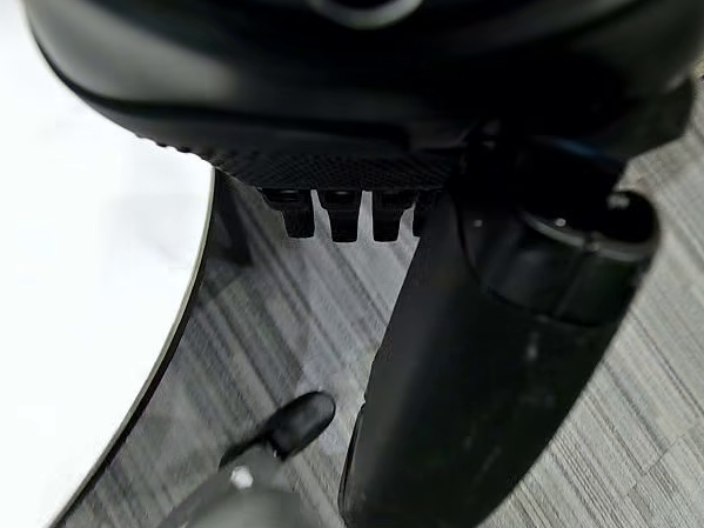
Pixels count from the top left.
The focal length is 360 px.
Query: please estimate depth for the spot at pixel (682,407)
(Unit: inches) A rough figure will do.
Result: 27 inches from the camera.
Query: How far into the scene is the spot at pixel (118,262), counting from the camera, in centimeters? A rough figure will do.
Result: It's roughly 26 centimeters from the lens.
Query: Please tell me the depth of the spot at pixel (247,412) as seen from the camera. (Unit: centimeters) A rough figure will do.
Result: Depth: 60 centimeters.
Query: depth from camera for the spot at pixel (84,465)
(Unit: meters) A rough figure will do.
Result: The spot at pixel (84,465) sits about 0.23 meters away.
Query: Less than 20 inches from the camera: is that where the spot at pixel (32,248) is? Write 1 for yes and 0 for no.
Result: 1
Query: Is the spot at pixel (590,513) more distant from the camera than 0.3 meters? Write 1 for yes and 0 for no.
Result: 1
